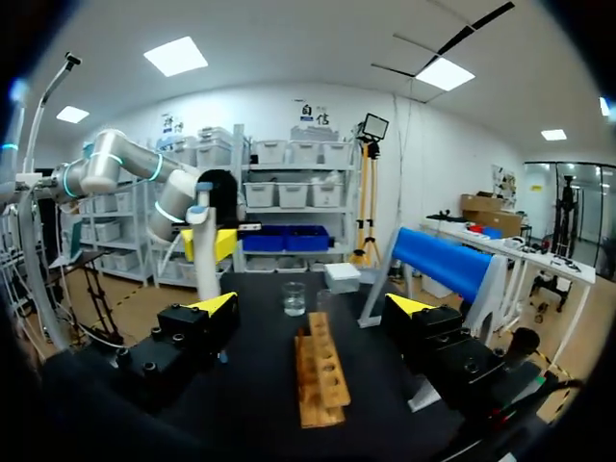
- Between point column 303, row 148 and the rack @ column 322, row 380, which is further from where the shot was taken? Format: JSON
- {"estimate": "point column 303, row 148"}
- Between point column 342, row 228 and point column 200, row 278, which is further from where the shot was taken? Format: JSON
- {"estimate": "point column 342, row 228"}
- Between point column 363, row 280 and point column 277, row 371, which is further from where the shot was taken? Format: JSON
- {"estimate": "point column 363, row 280"}
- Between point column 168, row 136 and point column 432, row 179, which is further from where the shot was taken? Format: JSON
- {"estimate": "point column 432, row 179"}
